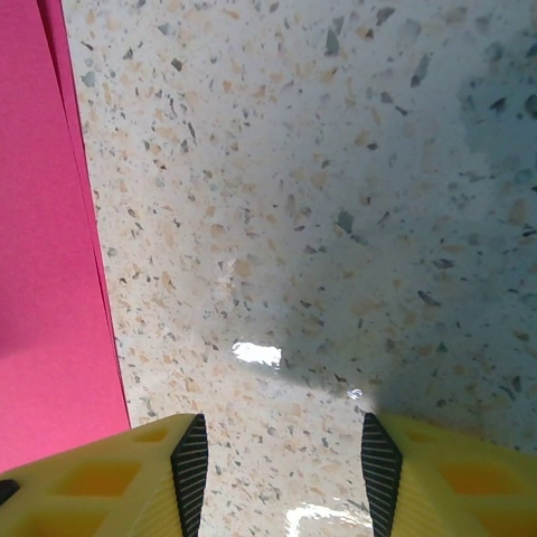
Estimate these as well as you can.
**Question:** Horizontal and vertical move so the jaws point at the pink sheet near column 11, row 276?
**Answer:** 8.9 cm left and 0.8 cm up should do it.

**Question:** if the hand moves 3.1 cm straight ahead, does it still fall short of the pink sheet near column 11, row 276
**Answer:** Yes

